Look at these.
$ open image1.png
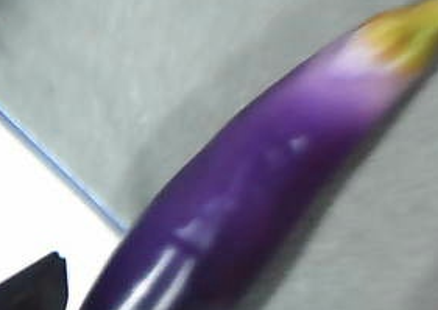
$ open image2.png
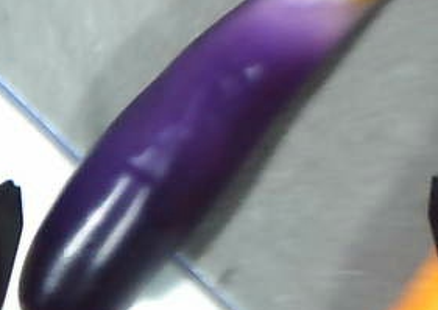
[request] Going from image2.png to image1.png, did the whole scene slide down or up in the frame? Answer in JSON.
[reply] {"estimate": "down"}
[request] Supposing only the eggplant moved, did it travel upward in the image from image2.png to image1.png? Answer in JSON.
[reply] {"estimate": "no"}
